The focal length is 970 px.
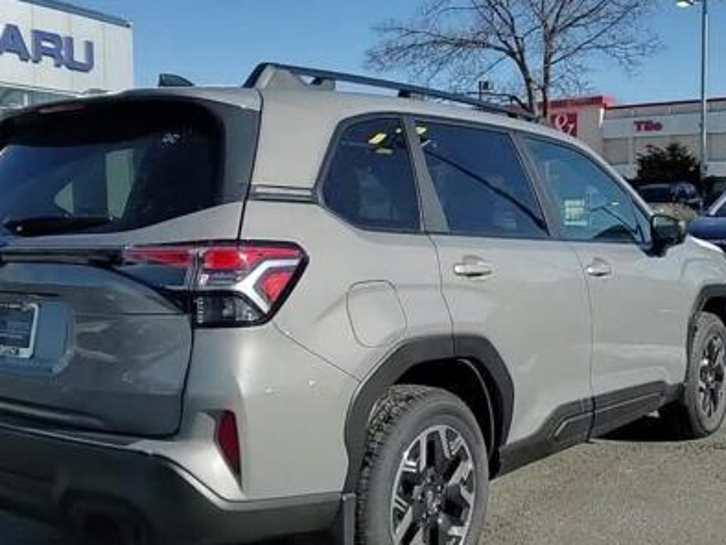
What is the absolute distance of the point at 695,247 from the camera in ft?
18.5

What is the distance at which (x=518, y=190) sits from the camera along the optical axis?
4.25 metres

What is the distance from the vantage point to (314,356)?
2.99 meters

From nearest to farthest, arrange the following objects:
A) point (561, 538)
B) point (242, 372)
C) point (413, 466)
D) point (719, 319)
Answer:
point (242, 372) → point (413, 466) → point (561, 538) → point (719, 319)

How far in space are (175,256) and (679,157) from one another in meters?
48.2

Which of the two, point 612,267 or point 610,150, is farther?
point 610,150

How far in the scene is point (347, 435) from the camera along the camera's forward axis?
3.11 metres

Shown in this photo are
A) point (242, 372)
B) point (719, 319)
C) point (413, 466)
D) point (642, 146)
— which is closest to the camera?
point (242, 372)

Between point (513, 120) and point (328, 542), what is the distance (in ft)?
7.30

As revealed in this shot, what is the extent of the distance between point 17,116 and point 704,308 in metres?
4.05

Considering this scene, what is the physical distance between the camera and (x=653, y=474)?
510 centimetres

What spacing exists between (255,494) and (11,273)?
1116mm

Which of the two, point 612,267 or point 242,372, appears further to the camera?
point 612,267

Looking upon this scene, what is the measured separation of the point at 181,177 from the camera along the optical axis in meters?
3.08

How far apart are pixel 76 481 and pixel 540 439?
1.96m

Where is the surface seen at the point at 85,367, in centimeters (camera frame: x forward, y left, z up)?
(302, 86, -29)

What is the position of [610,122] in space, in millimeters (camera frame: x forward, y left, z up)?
(60520, -15591, 9445)

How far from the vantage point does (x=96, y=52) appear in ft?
102

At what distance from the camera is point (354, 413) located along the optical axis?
3.12 m

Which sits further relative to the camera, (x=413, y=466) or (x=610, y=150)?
(x=610, y=150)

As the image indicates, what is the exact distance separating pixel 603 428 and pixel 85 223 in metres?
2.61

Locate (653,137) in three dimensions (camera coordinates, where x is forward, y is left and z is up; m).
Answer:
(58.58, -17.68, 8.25)

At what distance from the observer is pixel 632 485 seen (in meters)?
4.92
